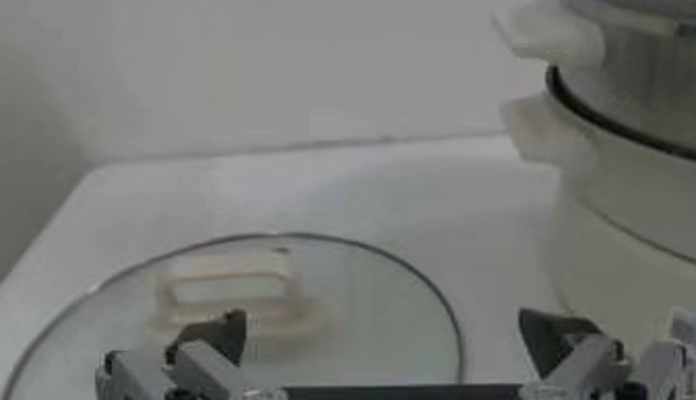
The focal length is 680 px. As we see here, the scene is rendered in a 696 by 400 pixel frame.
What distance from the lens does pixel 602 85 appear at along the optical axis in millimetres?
356

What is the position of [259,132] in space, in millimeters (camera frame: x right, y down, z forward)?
(-96, -73, 733)

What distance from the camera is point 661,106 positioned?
0.324 m

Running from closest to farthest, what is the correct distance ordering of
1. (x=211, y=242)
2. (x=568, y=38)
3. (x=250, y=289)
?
(x=568, y=38)
(x=250, y=289)
(x=211, y=242)

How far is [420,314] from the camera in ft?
1.533

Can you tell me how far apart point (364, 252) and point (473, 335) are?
126 mm

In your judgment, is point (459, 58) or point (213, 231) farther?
point (459, 58)

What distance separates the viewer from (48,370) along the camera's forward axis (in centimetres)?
44.2

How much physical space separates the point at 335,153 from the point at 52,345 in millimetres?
354

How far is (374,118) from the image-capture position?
2.393 ft

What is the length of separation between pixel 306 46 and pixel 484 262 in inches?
11.90

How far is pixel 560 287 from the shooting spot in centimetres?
46.2

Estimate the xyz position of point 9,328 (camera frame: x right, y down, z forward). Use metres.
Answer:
(-0.242, 0.092, 0.487)

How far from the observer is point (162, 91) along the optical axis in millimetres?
707

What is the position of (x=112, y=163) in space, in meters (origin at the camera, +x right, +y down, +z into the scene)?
(-0.258, -0.040, 0.742)

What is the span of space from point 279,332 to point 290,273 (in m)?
0.039

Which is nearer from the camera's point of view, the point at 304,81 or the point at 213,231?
the point at 213,231

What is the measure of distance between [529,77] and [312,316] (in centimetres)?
40.8

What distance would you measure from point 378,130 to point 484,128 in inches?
4.51

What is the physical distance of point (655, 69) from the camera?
12.59 inches

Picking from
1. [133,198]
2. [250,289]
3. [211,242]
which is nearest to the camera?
[250,289]

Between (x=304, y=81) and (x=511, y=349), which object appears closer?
(x=511, y=349)

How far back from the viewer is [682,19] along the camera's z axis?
0.987 ft
